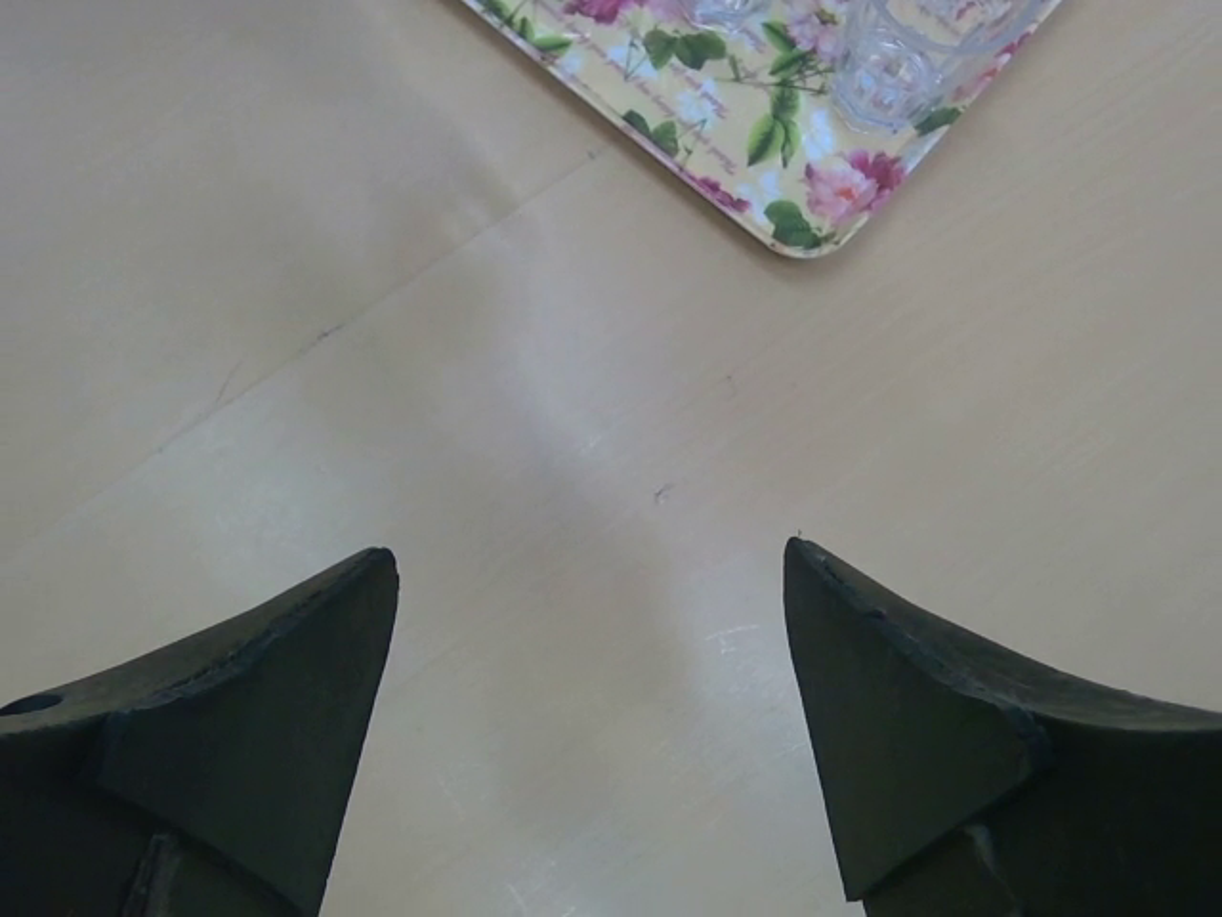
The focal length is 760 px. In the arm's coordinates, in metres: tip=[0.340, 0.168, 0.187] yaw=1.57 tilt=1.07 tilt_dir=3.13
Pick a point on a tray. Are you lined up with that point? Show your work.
Tray: at (762, 134)
Going straight down, the gripper lands at: (596, 589)
Offset right in the picture ≈ 0.074 m
Offset up in the picture ≈ 0.196 m
Picture right, in the arm's axes = (cos(yaw), sin(yaw)) = (cos(1.57), sin(1.57)) = (0.001, 1.000)
Picture up, in the arm's axes = (-sin(yaw), cos(yaw)) = (-1.000, 0.001)
Move = offset right · picture right + offset up · picture up = 0.074 · (0.001, 1.000) + 0.196 · (-1.000, 0.001) = (-0.196, 0.074) m
Target = tip + move = (0.340, 0.168) + (-0.196, 0.074) = (0.144, 0.242) m
Length of the move = √((-0.196)² + 0.074²) = 0.210 m
Lined up (within 0.02 m)? 0.210 ≥ 0.02, so no
